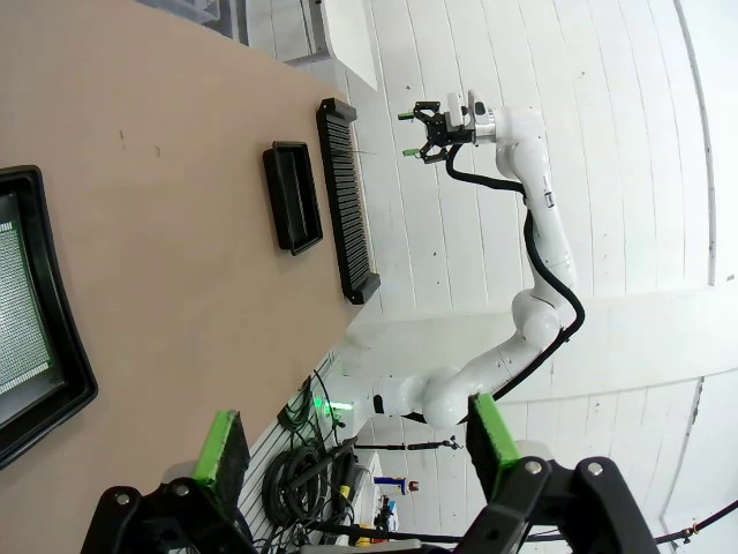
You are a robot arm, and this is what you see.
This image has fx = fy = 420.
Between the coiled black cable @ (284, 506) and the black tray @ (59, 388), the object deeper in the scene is the coiled black cable.
